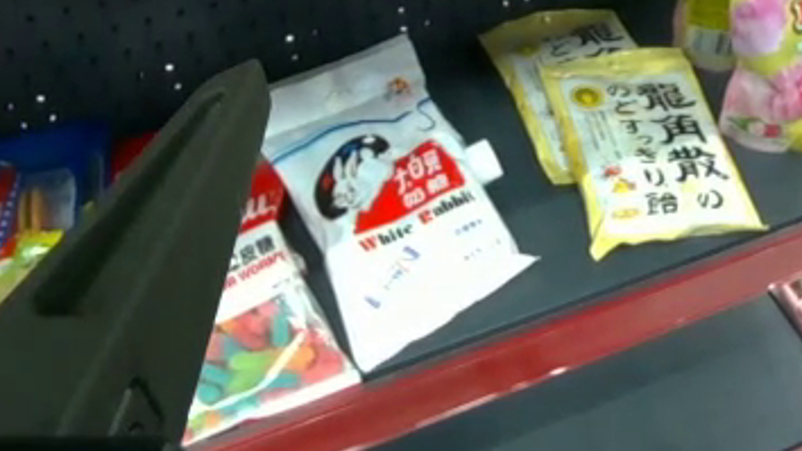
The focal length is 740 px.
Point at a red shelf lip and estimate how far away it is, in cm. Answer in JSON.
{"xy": [406, 402], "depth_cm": 48.4}
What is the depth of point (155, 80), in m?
0.60
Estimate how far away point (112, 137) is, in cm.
61.0
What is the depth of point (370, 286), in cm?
49.0
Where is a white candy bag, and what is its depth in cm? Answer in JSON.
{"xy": [361, 143], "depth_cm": 54.0}
